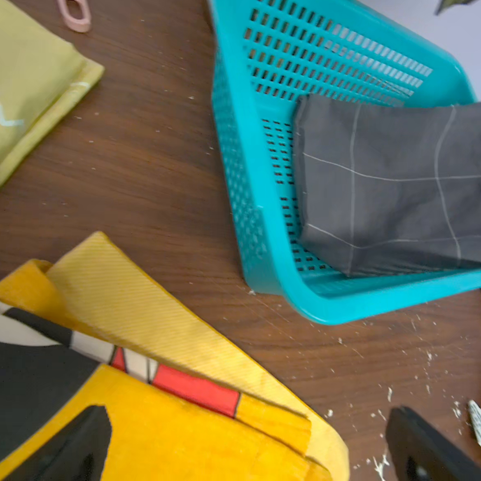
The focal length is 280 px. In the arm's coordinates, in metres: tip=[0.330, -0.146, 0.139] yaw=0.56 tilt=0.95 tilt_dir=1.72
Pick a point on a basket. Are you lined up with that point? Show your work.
Basket: at (303, 40)
Spot straight below the gripper: (168, 378)
Gap right in the picture ≈ 0.082 m
Gap up in the picture ≈ 0.276 m
Picture right, in the arm's axes = (cos(yaw), sin(yaw)) = (cos(0.56), sin(0.56)) = (0.847, 0.531)
Picture up, in the arm's axes = (-sin(yaw), cos(yaw)) = (-0.531, 0.847)
Move = gap right · picture right + gap up · picture up = 0.082 · (0.847, 0.531) + 0.276 · (-0.531, 0.847) = (-0.077, 0.277) m
Goal = tip + move = (0.330, -0.146) + (-0.077, 0.277) = (0.253, 0.131) m
Length of the move = √((-0.077)² + 0.277²) = 0.288 m
Lined up (within 0.02 m)? 0.288 ≥ 0.02, so no
